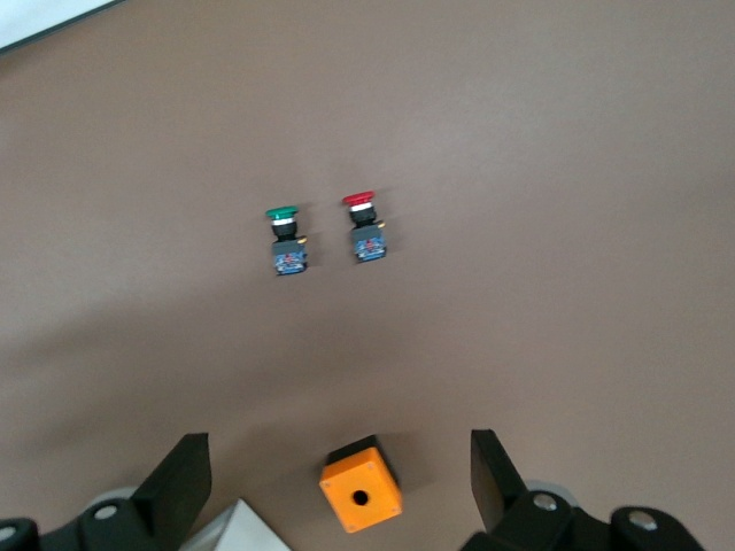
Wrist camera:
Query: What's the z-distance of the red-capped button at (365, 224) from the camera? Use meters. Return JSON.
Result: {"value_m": 0.518}
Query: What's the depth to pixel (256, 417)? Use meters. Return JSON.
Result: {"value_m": 0.593}
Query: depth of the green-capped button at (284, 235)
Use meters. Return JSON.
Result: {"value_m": 0.523}
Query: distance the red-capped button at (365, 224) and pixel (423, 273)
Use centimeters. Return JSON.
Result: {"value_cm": 9.5}
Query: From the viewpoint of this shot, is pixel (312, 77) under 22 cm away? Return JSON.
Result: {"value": false}
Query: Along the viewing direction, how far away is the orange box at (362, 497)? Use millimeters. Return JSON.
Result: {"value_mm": 541}
